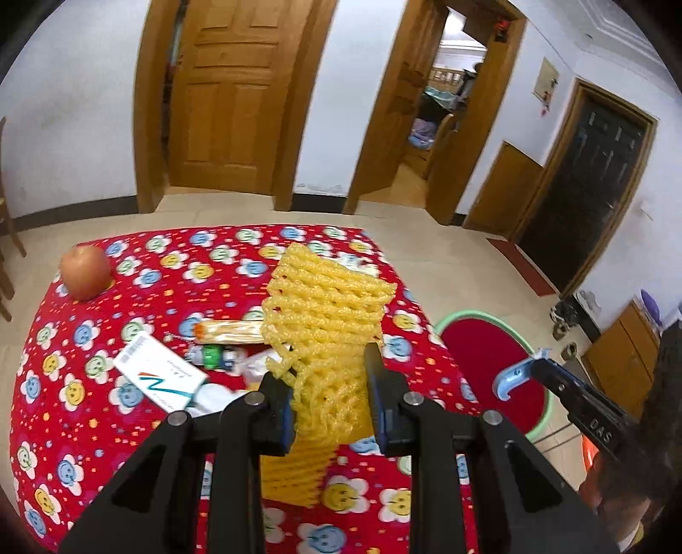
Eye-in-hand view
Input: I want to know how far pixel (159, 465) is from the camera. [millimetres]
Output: Approx. 46 millimetres.
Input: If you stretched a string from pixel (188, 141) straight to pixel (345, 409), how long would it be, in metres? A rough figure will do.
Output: Approx. 1.85 metres.
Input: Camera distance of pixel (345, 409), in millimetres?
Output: Approx. 92 millimetres.
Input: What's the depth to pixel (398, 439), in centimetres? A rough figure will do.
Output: Approx. 6 centimetres.
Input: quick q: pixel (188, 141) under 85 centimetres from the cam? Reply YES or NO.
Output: NO.
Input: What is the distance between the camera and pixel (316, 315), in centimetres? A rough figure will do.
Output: Approx. 12 centimetres.
